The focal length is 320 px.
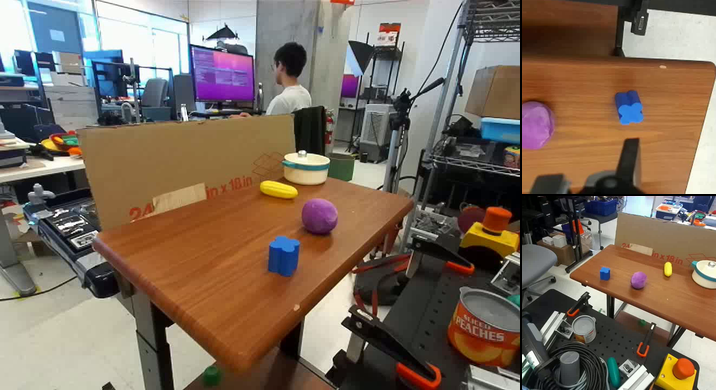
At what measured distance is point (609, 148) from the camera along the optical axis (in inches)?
21.88

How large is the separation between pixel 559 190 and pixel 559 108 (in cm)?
40.6

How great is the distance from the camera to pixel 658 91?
513mm

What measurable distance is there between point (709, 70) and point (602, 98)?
17.4 cm

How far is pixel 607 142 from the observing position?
0.55 meters

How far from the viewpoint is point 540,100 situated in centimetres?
50.0

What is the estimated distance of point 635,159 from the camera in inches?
5.15

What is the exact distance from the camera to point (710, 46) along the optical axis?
1.22 meters

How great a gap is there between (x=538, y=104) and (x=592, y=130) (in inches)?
3.92

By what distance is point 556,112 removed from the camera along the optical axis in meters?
0.51

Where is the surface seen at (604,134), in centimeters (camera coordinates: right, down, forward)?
(-2.2, 6.2, 54.2)

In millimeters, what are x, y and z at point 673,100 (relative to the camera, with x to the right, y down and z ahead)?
(89, 5, 524)

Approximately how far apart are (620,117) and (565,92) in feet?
0.29

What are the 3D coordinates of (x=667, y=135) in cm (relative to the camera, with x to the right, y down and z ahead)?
(8.4, 6.8, 55.8)

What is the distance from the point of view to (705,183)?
1589mm

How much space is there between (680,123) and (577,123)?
170 millimetres

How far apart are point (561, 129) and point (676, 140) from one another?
195 millimetres

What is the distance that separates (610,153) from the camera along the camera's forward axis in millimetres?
562
